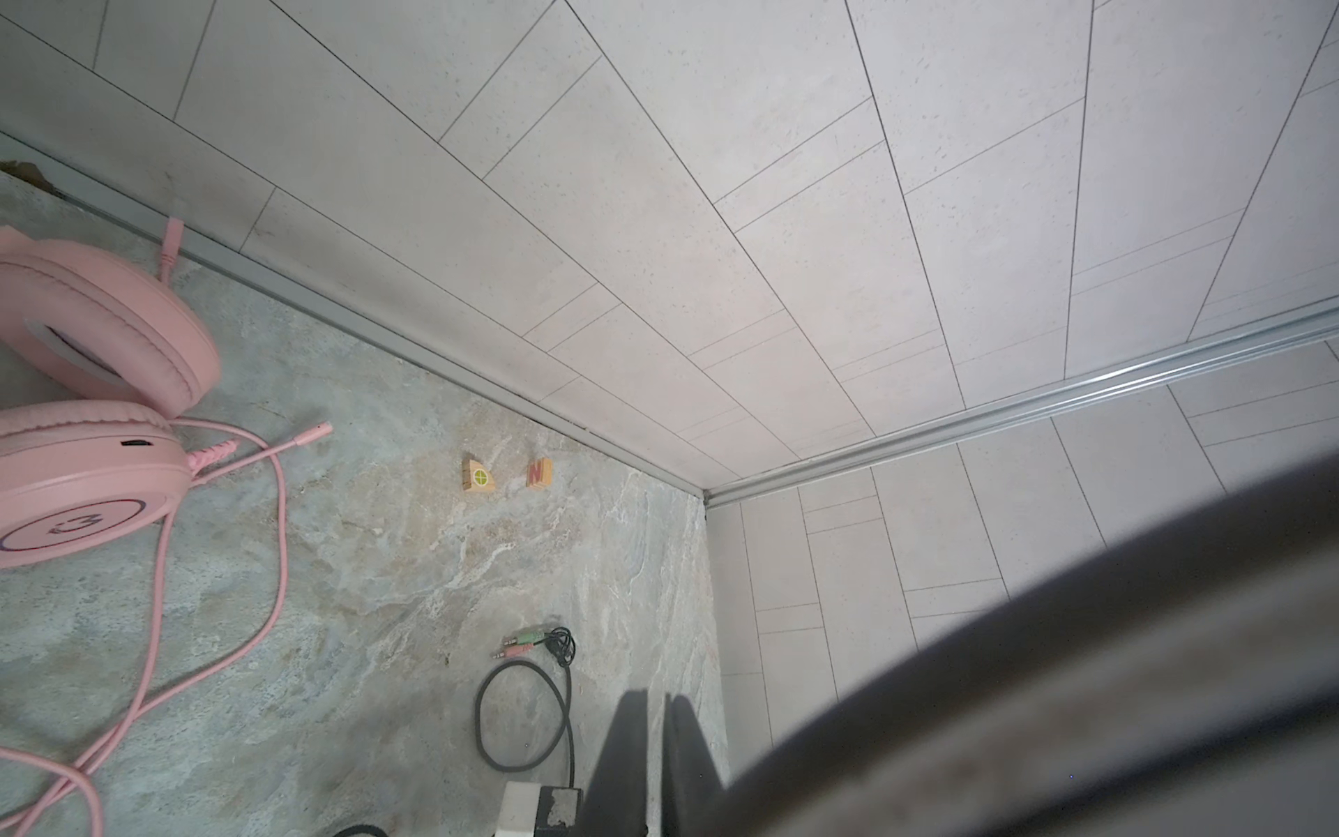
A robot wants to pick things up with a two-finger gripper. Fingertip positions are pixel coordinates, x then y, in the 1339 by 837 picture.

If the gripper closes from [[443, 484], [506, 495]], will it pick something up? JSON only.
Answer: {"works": true}

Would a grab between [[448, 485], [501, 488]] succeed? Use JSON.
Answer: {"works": true}

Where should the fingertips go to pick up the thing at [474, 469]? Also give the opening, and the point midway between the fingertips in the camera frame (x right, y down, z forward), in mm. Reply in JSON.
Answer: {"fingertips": [[464, 453], [486, 502]], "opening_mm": 55, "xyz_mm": [-188, 34, 512]}

